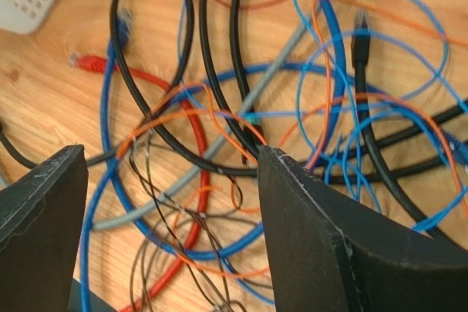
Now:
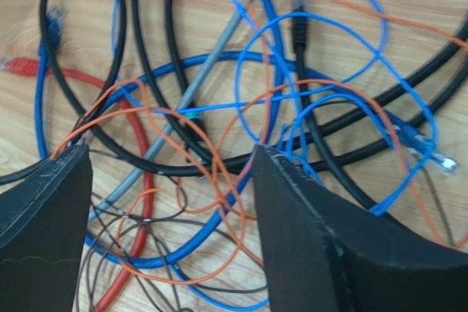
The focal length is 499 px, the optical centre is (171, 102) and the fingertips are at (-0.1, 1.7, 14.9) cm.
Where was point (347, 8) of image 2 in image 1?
[410, 28]
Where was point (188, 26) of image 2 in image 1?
[252, 36]
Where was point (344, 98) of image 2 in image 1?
[401, 114]
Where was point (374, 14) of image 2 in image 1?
[437, 35]
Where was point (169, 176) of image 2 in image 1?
[228, 175]
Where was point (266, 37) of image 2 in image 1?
[329, 51]
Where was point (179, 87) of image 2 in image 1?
[240, 93]
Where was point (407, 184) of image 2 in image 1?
[459, 202]
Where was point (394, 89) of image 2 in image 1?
[452, 110]
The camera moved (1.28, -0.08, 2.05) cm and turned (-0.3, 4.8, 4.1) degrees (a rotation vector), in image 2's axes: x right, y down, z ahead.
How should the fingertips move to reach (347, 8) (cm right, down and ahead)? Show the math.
Same point in image 1: (410, 28)
Lens distortion: small
Corrected for the turn = (410, 28) rotated by (0.3, -4.8, -4.1) degrees = (355, 13)
Parallax in x = 355 − 347 = 8 px, too small to triangulate
Estimated depth ≈ 30.1 cm
Right of the camera = (x − centre x) × depth ÷ focal length = (347 − 171) × 30.1 ÷ 499 = 10.6 cm
Down from the camera = (y − centre y) × depth ÷ focal length = (8 − 102) × 30.1 ÷ 499 = -5.7 cm
From the fingertips = (right, down, depth) − fingertips = (10.6, -5.7, 30.1) − (-0.1, 1.7, 14.9) = (10.7, -7.4, 15.2) cm
Between the fingers? no
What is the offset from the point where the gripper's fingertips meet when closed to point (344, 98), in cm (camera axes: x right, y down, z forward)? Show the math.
Same point in image 1: (401, 114)
Lens distortion: small
Corrected for the turn = (401, 114) rotated by (0.3, -4.8, -4.1) degrees = (352, 97)
Parallax in x = 352 − 344 = 8 px, too small to triangulate
Estimated depth ≈ 26.2 cm
Right of the camera = (x − centre x) × depth ÷ focal length = (344 − 171) × 26.2 ÷ 499 = 9.1 cm
Down from the camera = (y − centre y) × depth ÷ focal length = (98 − 102) × 26.2 ÷ 499 = -0.2 cm
From the fingertips = (right, down, depth) − fingertips = (9.1, -0.2, 26.2) − (-0.1, 1.7, 14.9) = (9.2, -1.9, 11.3) cm
Between the fingers? no
